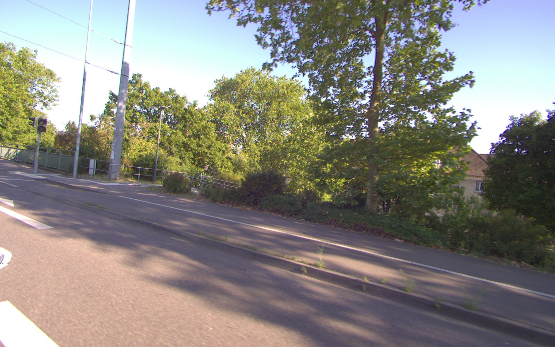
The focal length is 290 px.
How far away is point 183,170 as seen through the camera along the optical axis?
805 inches

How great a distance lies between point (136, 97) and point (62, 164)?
9.96 metres

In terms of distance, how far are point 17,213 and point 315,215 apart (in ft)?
25.1

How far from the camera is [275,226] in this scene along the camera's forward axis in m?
7.87

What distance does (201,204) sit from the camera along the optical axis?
10451 mm

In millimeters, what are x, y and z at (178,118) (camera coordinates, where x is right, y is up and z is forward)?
(-9108, 5489, 25846)

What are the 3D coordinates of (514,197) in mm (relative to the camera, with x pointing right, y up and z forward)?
(20131, -1290, 24382)

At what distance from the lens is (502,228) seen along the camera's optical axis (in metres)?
7.16

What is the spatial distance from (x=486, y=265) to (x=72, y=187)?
1474 cm

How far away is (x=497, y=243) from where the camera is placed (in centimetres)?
698

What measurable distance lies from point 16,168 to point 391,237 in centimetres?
2289

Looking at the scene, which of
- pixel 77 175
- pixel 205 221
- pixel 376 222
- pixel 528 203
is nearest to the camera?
pixel 205 221

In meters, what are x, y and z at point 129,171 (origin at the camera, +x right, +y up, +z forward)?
(-9.41, 0.59, 17.95)

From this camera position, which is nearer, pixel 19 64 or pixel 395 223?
pixel 395 223

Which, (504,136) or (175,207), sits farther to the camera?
(504,136)

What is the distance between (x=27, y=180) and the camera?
1374 cm

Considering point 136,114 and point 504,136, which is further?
point 504,136

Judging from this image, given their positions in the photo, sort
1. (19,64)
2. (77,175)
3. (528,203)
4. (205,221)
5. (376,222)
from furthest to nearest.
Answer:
(19,64) → (528,203) → (77,175) → (376,222) → (205,221)

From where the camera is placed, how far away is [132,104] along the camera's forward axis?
80.0 ft

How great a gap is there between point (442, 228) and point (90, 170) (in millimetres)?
18084

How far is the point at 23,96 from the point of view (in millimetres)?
34140

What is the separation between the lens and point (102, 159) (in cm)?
1759

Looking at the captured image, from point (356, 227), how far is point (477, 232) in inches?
121
